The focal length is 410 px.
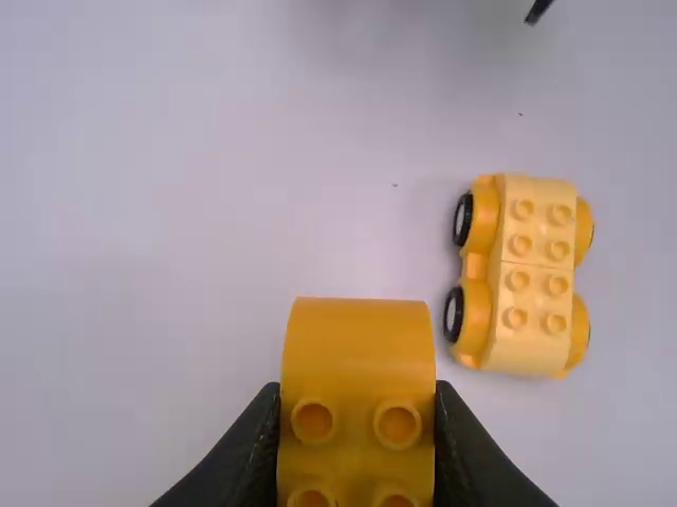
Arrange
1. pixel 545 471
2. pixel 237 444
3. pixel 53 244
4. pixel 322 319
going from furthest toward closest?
pixel 53 244 → pixel 545 471 → pixel 322 319 → pixel 237 444

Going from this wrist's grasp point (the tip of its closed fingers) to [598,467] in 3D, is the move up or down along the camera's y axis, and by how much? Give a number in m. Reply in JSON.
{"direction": "down", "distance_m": 0.068}

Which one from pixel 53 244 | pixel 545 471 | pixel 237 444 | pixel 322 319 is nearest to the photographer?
pixel 237 444

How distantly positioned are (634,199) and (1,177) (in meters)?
0.355

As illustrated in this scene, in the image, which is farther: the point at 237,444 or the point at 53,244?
the point at 53,244

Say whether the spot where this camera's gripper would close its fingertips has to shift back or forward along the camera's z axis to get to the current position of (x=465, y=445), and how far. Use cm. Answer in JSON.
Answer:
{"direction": "back", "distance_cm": 2.9}

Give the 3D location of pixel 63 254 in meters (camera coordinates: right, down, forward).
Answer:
(-0.155, -0.002, 0.224)

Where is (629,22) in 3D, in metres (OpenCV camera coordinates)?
(0.169, -0.141, 0.245)

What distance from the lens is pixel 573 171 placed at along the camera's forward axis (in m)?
0.228

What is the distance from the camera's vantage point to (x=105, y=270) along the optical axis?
8.73 inches

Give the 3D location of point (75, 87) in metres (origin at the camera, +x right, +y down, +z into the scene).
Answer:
(-0.162, -0.102, 0.243)

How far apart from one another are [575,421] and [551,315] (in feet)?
0.230

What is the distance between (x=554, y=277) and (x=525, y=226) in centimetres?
2.5

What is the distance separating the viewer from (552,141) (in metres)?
0.232

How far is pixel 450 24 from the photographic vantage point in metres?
0.247

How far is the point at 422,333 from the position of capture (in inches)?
3.55

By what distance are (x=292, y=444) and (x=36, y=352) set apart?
202 millimetres

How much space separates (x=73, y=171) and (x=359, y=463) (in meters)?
0.237

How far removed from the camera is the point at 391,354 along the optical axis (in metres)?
0.086

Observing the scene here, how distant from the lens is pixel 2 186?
0.232 metres

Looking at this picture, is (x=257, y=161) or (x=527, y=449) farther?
(x=257, y=161)

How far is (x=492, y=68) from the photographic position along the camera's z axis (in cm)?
24.1

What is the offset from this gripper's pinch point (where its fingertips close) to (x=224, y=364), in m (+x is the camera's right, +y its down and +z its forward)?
(-0.063, 0.021, 0.116)

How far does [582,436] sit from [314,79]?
23.9cm

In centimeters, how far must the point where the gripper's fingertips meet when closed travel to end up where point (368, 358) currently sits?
1.7

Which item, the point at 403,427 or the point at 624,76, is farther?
the point at 624,76

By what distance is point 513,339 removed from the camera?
0.574 feet
